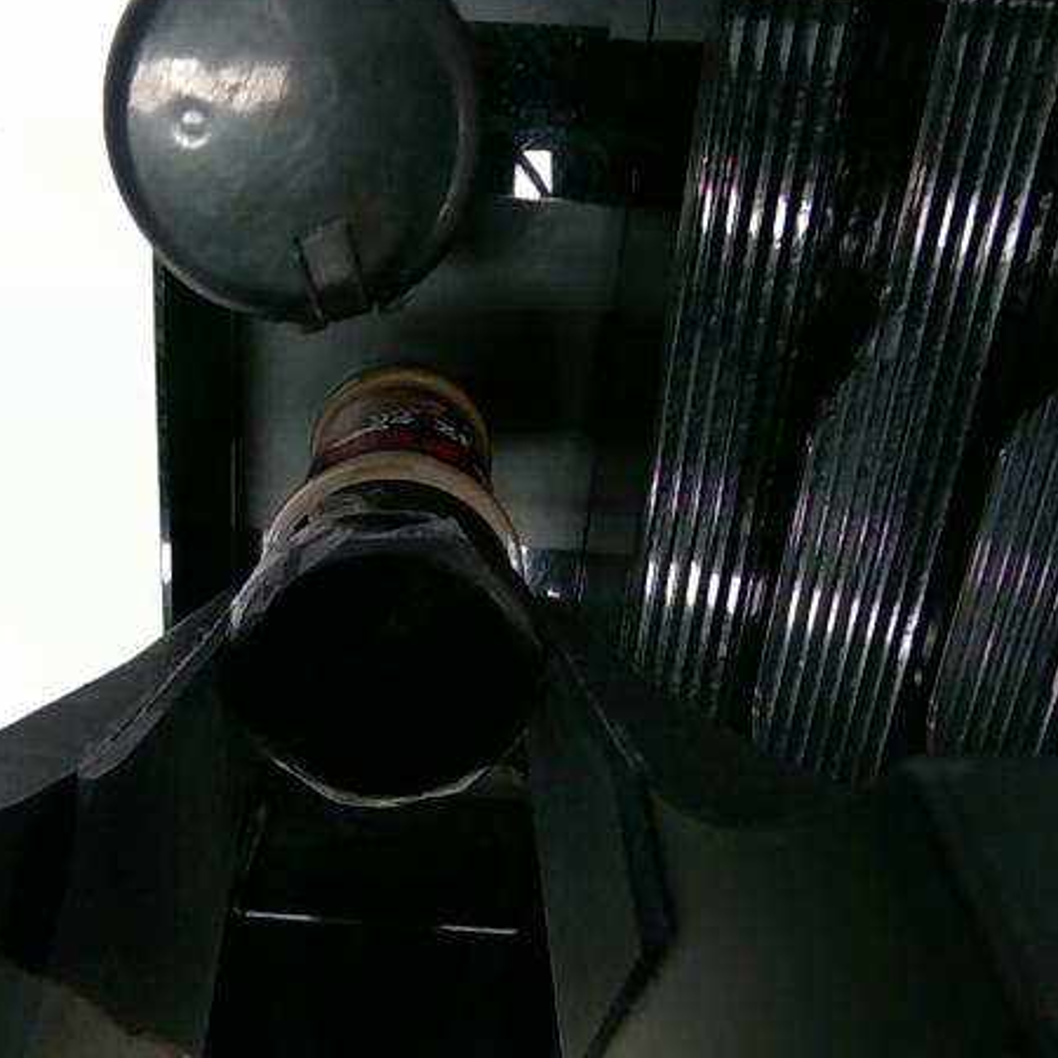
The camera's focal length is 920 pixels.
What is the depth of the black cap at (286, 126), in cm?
9.6
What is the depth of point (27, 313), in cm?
20.7
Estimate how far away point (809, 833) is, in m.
0.043
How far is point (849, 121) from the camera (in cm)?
18.1
